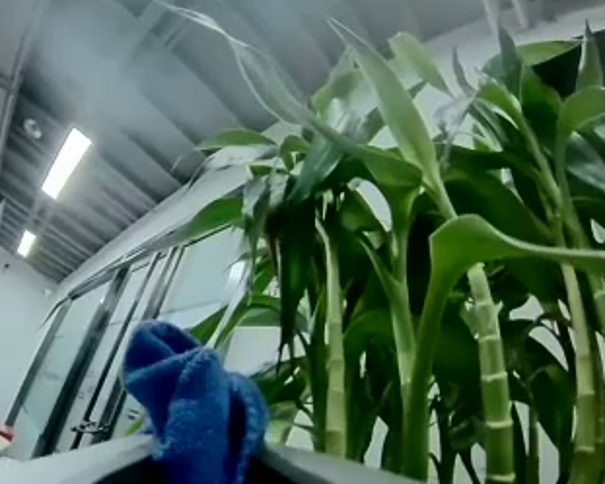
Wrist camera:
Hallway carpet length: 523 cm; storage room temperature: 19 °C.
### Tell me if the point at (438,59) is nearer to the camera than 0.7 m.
no

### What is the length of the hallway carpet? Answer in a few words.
523 cm

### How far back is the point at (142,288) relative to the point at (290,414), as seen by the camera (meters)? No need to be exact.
roughly 1.4 m

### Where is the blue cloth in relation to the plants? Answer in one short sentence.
The blue cloth is to the left of the plants, draped over an edge.

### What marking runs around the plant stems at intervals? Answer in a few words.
Pale horizontal rings

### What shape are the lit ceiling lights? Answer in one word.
Rectangular

